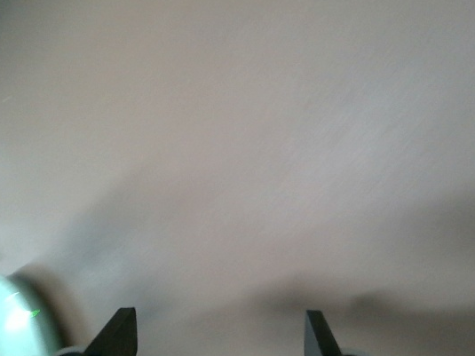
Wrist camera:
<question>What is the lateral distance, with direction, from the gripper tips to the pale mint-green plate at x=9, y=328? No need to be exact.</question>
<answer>Should be 288 millimeters left.</answer>
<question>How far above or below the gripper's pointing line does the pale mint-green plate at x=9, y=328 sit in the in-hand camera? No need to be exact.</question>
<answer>That's 138 millimeters down, gripper frame.</answer>
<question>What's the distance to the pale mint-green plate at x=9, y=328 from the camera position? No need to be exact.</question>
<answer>Roughly 433 millimeters.</answer>
